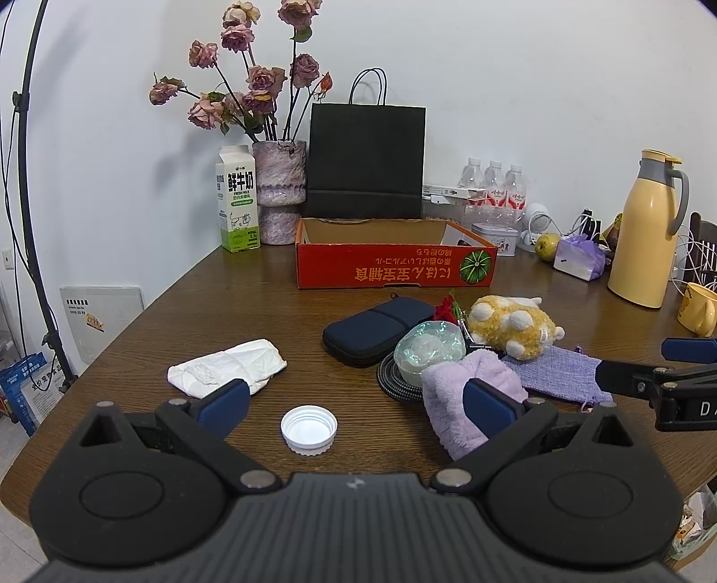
does the camera sit more than 2 meters from the point at 149,125
Return a boolean.
false

Which one's further back, the point at 141,298 or the point at 140,102? Reply in plain English.
Of the point at 141,298 and the point at 140,102, the one sitting further away is the point at 141,298.

Could you tell me how far apart the point at 141,298 and the point at 76,208 really are? Round it. Reply in plain English.
Going straight from the point at 141,298 to the point at 76,208 covers 0.40 meters.

How far away does the point at 404,24 sit from the point where this was shot? Round it. Reply in plain English.
From where the picture was taken, the point at 404,24 is about 0.64 meters away.

What depth would a depth sensor at the camera report for the point at 76,208? Round it. Reply in plain English.
The point at 76,208 has a depth from the camera of 0.79 meters.

Please report the distance between the lens and the point at 246,167. Round it. Reply in plain English.
Judging by eye, the point at 246,167 is 0.65 meters from the camera.

